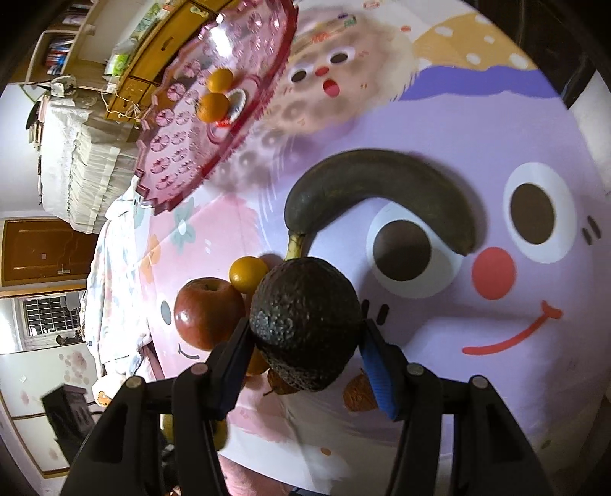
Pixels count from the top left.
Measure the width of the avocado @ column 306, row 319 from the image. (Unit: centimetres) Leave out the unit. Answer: 5.8
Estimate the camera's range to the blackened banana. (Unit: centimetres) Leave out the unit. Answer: 13.3
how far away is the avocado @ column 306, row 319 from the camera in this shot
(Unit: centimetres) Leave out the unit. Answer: 9.6
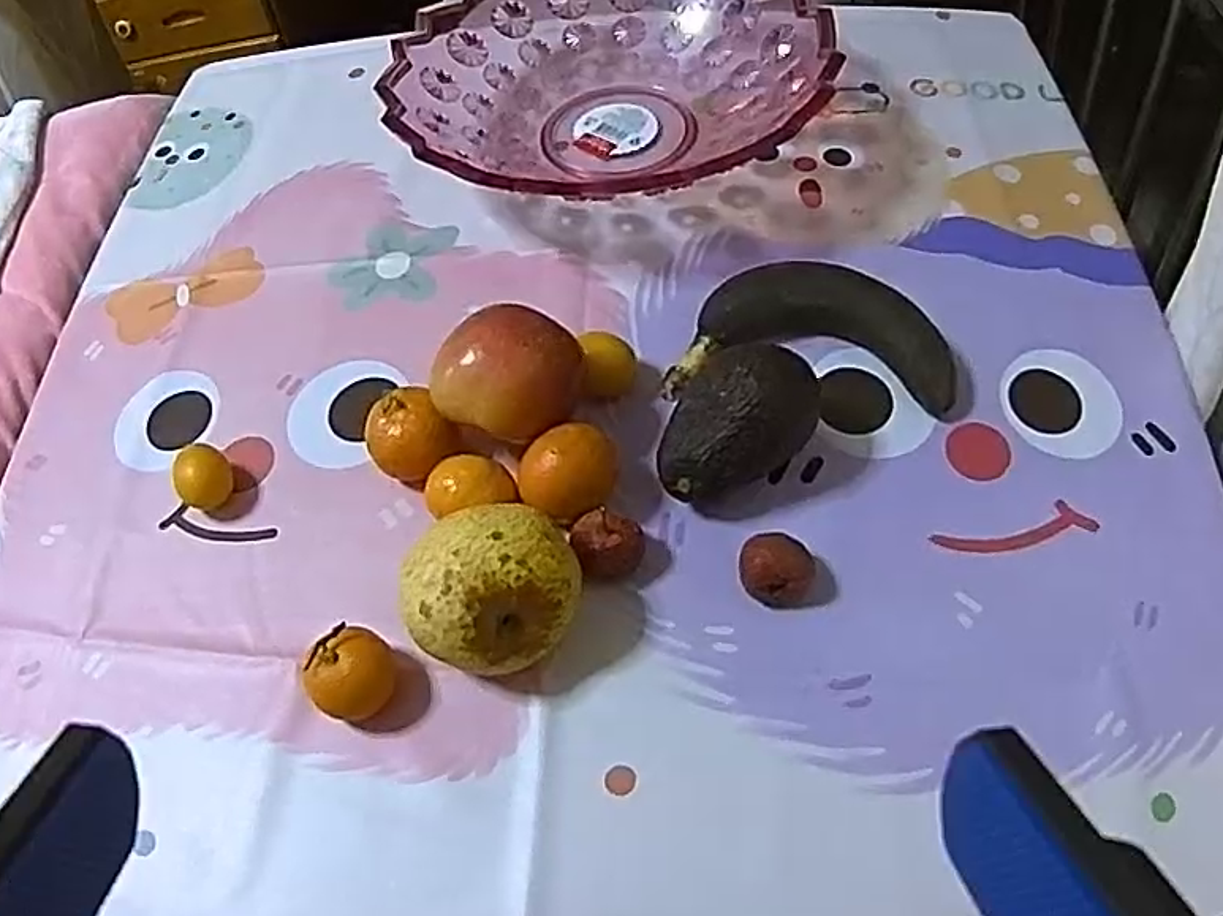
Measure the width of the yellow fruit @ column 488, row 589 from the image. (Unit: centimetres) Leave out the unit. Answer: 6.9
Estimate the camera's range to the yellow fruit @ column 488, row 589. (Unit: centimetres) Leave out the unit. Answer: 35.9
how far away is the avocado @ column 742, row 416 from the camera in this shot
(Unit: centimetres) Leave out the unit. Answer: 39.7
